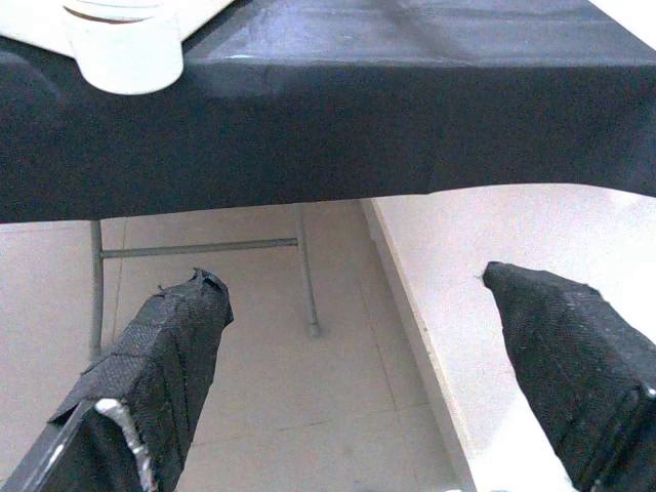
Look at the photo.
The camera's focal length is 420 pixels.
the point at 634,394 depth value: 0.063 metres
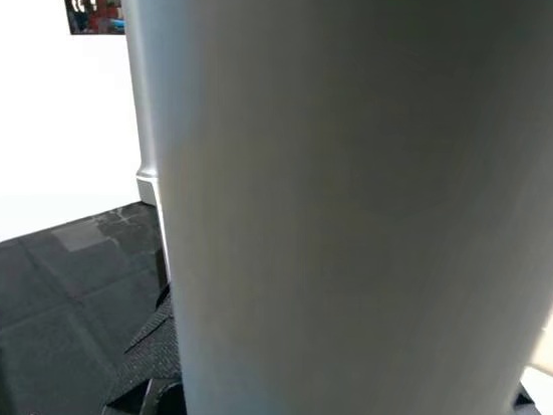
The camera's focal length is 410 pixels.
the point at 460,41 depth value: 0.036 metres
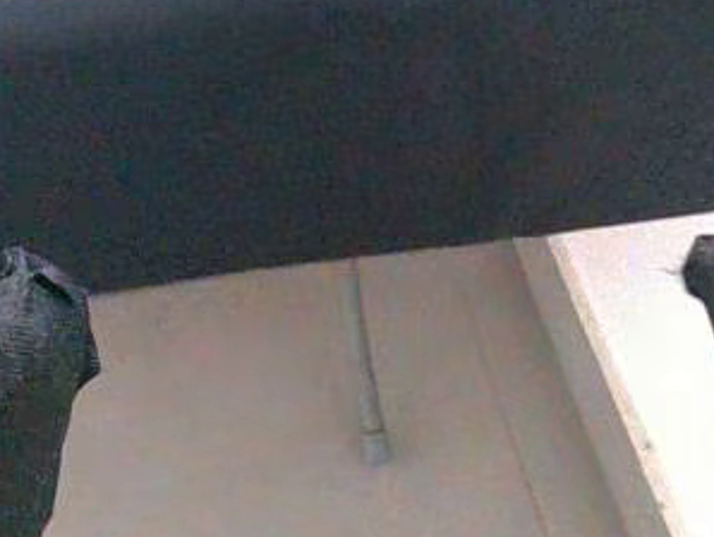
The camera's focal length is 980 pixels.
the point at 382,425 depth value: 0.978 metres
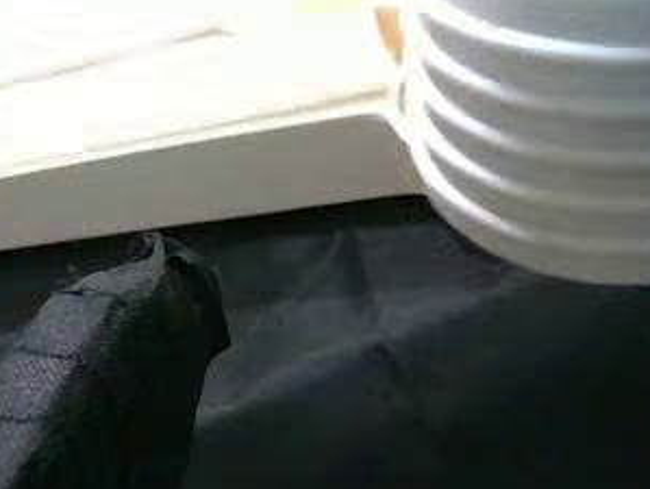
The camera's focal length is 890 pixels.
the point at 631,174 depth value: 0.074 metres
